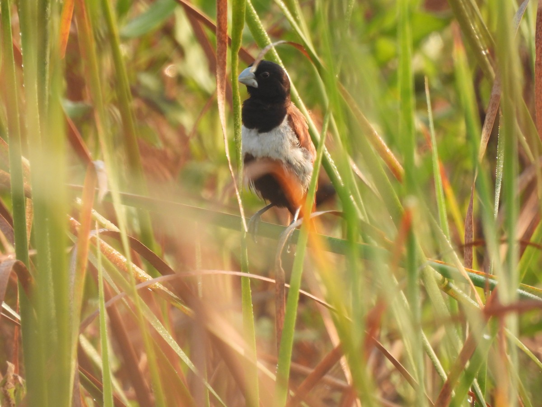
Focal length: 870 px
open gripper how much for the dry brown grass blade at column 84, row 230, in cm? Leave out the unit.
0.6
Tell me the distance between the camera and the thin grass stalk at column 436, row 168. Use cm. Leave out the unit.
49.8
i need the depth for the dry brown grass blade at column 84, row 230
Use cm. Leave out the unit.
45.6
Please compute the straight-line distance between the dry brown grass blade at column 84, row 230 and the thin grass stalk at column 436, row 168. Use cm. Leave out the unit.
20.1
